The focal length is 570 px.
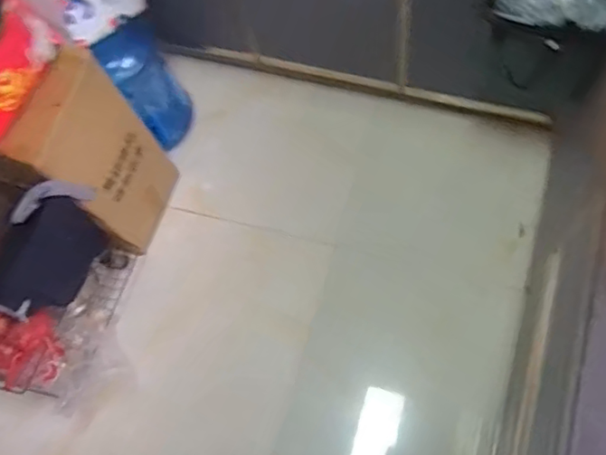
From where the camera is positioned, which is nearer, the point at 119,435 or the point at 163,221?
the point at 119,435

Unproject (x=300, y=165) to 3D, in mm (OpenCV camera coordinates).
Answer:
(2, -184, 1724)

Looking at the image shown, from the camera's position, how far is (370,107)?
5.299 feet

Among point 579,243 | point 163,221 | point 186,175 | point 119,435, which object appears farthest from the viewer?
point 186,175

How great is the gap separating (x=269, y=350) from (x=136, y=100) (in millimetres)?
707

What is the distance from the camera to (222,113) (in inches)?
65.77

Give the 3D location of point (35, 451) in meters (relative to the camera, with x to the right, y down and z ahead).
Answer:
(-0.617, 0.528, 1.386)

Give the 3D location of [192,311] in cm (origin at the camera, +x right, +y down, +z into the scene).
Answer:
(-26.2, 20.7, 141.7)

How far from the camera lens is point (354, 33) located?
149.5cm

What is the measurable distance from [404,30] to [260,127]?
21.87 inches

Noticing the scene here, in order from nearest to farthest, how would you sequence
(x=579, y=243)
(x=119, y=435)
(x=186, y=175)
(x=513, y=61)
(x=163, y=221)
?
(x=579, y=243) < (x=513, y=61) < (x=119, y=435) < (x=163, y=221) < (x=186, y=175)

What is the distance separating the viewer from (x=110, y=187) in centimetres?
133.3

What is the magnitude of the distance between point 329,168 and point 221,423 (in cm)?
77.6

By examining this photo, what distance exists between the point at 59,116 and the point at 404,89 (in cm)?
84.5

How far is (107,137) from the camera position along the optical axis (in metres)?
1.262

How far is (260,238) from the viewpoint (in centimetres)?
143.6

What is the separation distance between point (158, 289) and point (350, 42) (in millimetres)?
800

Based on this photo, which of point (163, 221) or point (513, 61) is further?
point (163, 221)

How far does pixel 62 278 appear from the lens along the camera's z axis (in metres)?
1.239

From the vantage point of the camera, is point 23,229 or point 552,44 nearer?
point 552,44

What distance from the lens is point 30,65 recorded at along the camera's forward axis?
1097mm

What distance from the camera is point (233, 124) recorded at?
1688 mm

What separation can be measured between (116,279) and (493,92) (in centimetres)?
106.5
